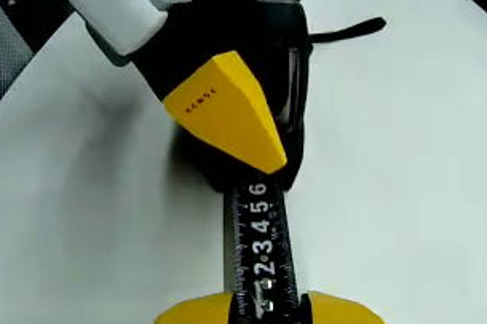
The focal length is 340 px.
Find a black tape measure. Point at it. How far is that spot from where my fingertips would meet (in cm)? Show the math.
Where the fingertips would meet: at (281, 281), depth ~ 12.5 cm
Black tape measure: at (264, 288), depth ~ 11.3 cm
Forward = object depth - fingertip depth = 11.3 - 12.5 = -1.2 cm
Right of the fingertips ~ -0.7 cm
Down from the fingertips ~ -0.4 cm
Straight-line distance = sqrt(forward**2 + right**2 + down**2) = sqrt((-1.2)**2 + (-0.7)**2 + (-0.4)**2) = 1.4 cm
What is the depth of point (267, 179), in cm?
15.5
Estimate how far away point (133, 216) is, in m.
0.15
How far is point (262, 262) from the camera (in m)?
0.12
